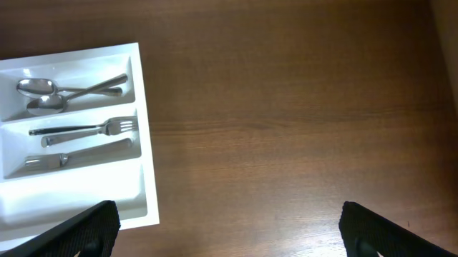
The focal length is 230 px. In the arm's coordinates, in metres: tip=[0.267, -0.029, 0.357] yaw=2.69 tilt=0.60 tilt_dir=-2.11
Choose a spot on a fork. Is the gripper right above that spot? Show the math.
Fork: at (126, 125)
Where the gripper would land: (216, 175)
Offset right in the picture ≈ -0.180 m
Offset up in the picture ≈ 0.097 m
Picture right, in the arm's axes = (cos(yaw), sin(yaw)) = (cos(2.69), sin(2.69)) = (-0.900, 0.436)
Picture up, in the arm's axes = (-sin(yaw), cos(yaw)) = (-0.436, -0.900)
Move = offset right × picture right + offset up × picture up = -0.180 × (-0.900, 0.436) + 0.097 × (-0.436, -0.900) = (0.120, -0.166) m
New position = tip + move = (0.267, -0.029) + (0.120, -0.166) = (0.387, -0.195) m
Length of the move = √(0.120² + (-0.166)²) = 0.205 m
Lined up (within 0.02 m)? 0.205 ≥ 0.02, so no
